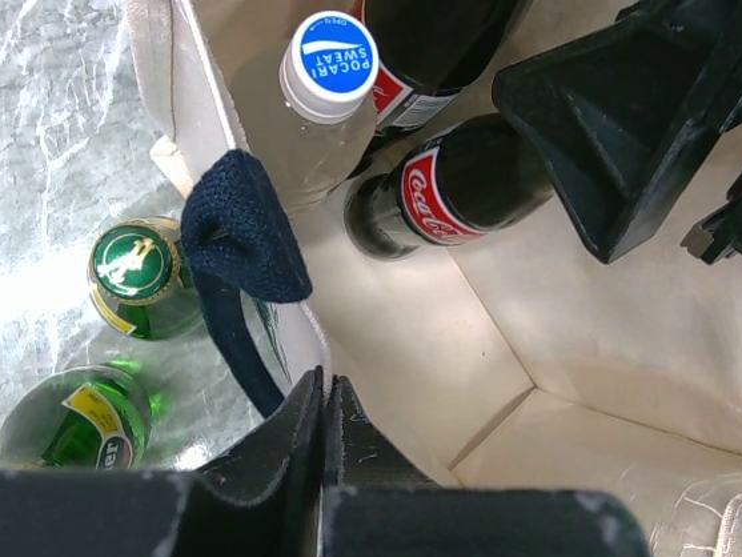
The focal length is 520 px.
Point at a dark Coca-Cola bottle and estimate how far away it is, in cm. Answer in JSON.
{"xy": [477, 179], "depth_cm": 23.0}
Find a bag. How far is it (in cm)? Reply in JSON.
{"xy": [513, 360], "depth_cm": 42.9}
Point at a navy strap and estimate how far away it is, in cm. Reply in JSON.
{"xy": [240, 247], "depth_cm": 13.6}
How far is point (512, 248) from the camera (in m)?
0.36
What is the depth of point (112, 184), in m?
0.34
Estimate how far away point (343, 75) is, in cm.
16.9
